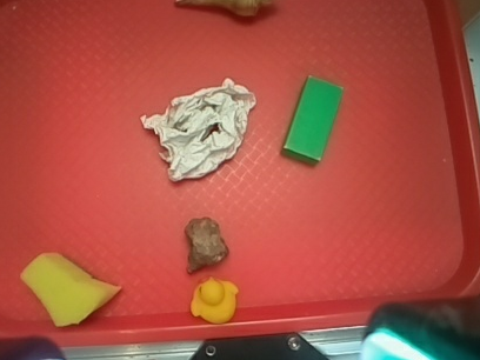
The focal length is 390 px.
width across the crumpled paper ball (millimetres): 88
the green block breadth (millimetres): 33
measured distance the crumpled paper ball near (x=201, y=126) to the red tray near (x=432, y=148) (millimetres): 204
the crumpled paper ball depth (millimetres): 328
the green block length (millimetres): 74
